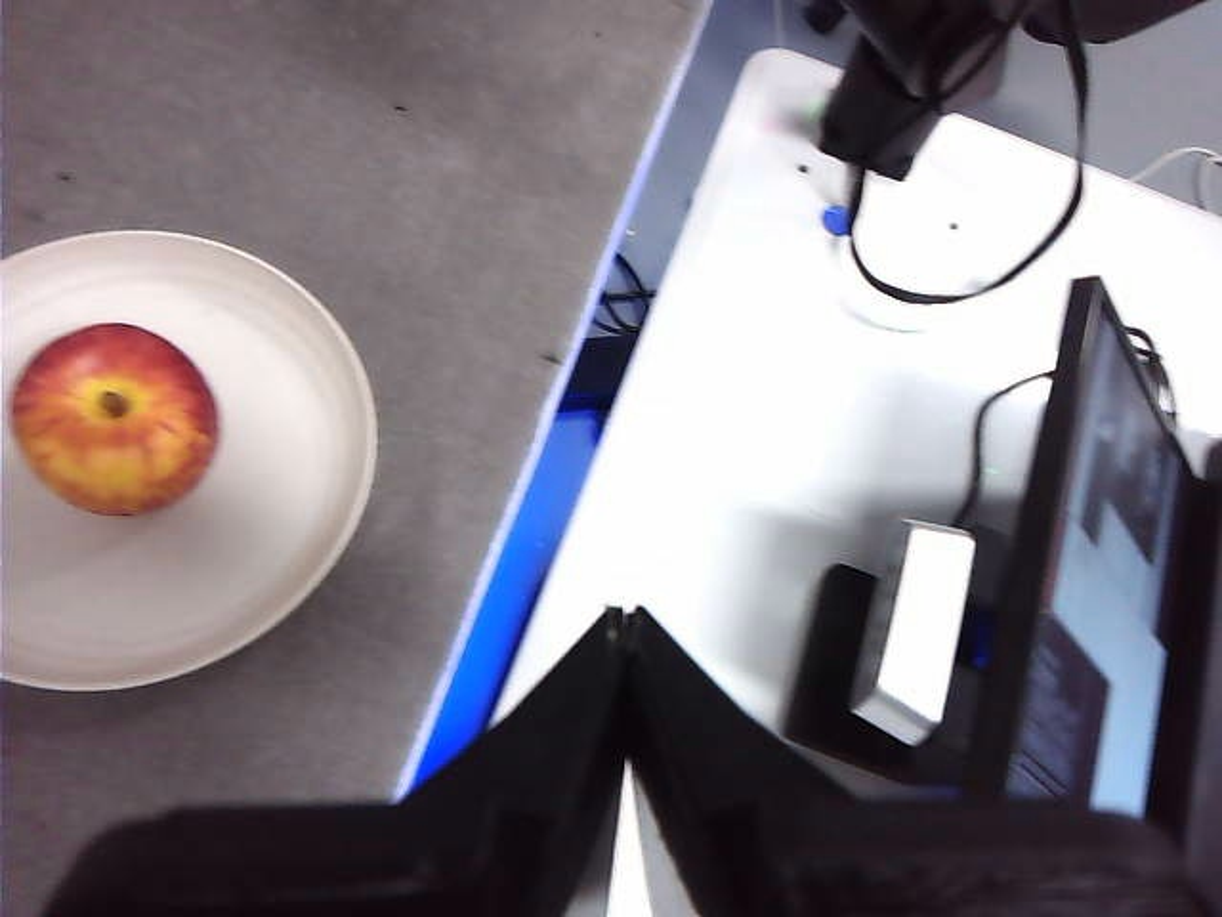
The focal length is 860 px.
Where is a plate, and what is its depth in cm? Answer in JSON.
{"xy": [117, 600], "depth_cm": 35.4}
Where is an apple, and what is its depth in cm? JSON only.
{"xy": [111, 405], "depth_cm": 33.6}
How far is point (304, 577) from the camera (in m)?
0.358
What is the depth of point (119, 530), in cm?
36.8
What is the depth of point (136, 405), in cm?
33.8
